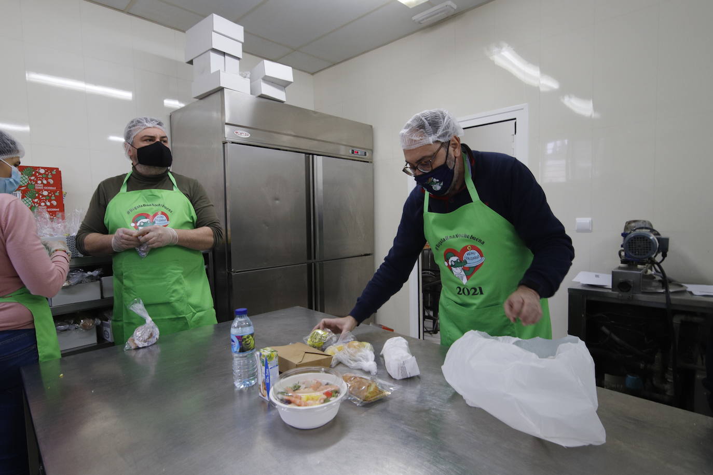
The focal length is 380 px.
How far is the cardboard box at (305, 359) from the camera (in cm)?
120.9
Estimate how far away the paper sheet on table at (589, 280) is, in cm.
235.9
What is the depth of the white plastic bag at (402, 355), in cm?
119.8
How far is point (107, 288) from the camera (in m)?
2.406
